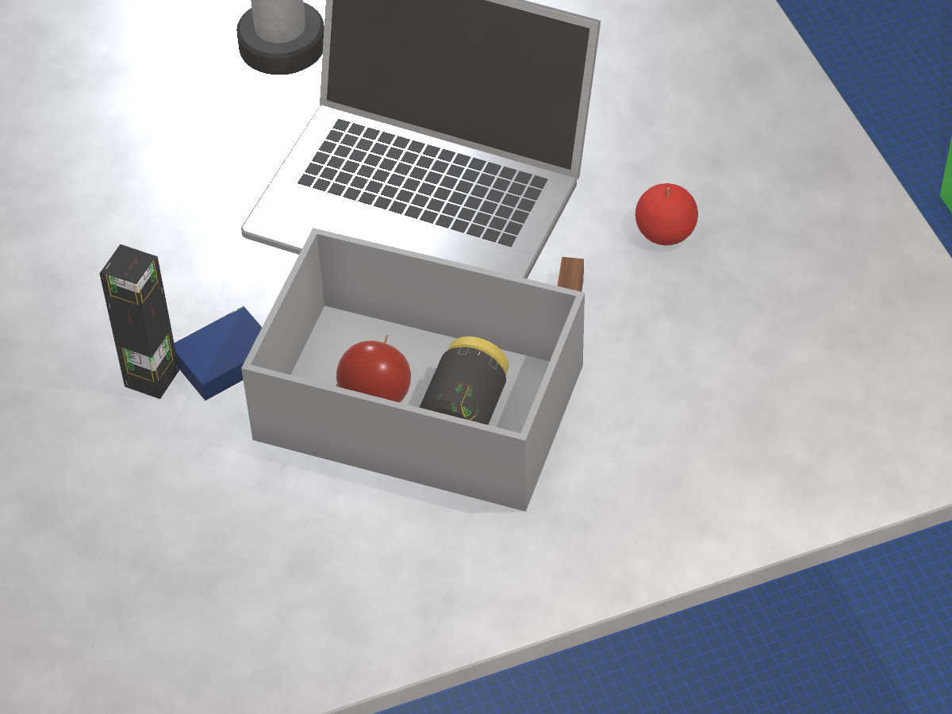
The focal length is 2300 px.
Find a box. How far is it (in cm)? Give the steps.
Location: (217, 352)
Endpoints: (184, 374), (258, 334)
Apparent size = √((258 − 184)² + (374 − 334)²) = 84 px
True size ≈ 9.0 cm
Distance = focal length × true size / apparent size = 2300 × 9.0 / 84 = 246.4 cm
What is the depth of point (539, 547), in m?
2.31
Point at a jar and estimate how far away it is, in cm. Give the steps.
Location: (468, 380)
Endpoints: (437, 367), (501, 394)
Apparent size = √((501 − 437)² + (394 − 367)²) = 69 px
True size ≈ 7.1 cm
Distance = focal length × true size / apparent size = 2300 × 7.1 / 69 = 236.7 cm
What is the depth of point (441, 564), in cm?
230.3
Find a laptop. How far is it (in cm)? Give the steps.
Location: (439, 131)
Endpoints: (314, 114), (582, 150)
Apparent size = √((582 − 314)² + (150 − 114)²) = 270 px
True size ≈ 32.7 cm
Distance = focal length × true size / apparent size = 2300 × 32.7 / 270 = 278.6 cm
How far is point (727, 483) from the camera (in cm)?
235.9
